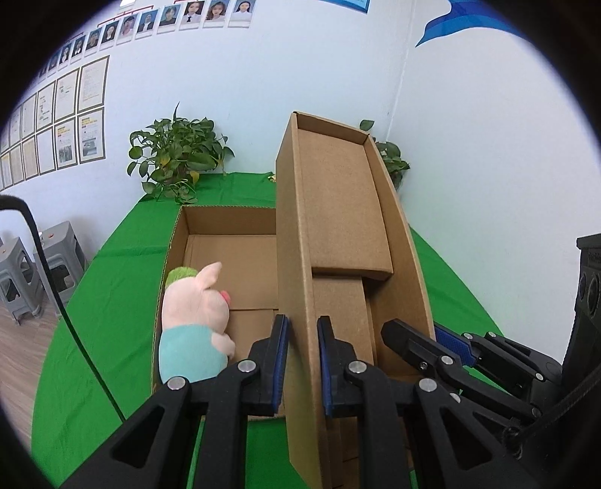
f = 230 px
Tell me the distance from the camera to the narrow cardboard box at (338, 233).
16.6 cm

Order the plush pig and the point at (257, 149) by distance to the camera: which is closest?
the plush pig

